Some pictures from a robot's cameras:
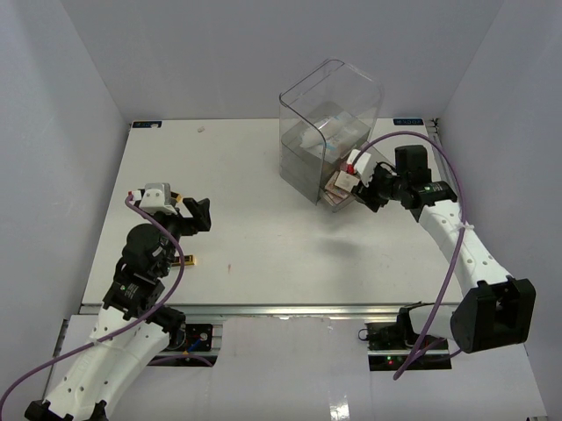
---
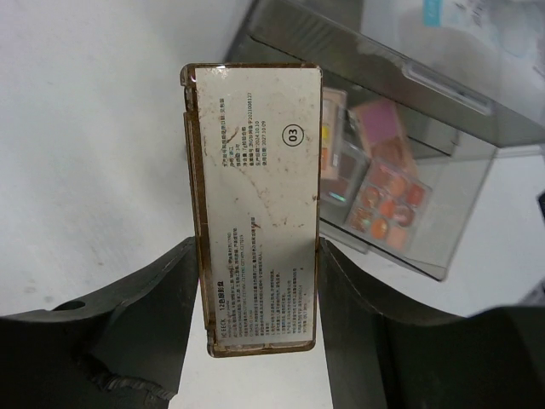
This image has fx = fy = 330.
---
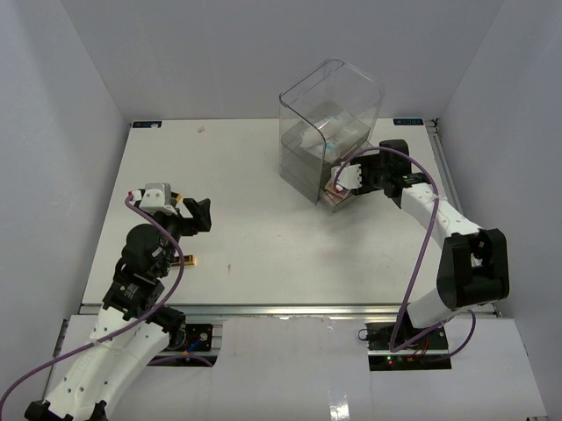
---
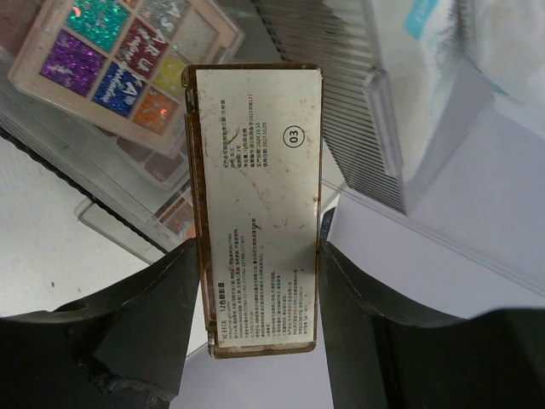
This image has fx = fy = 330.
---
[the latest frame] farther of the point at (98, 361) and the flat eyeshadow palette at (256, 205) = the flat eyeshadow palette at (256, 205)
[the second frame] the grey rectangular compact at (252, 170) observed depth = 13 cm
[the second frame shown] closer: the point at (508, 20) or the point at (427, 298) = the point at (508, 20)
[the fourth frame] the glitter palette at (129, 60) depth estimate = 13 cm
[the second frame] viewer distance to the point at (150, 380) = 9 cm
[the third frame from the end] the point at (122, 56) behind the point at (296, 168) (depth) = 15 cm
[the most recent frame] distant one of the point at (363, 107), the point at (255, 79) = the point at (363, 107)
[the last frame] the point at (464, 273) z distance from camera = 43 cm
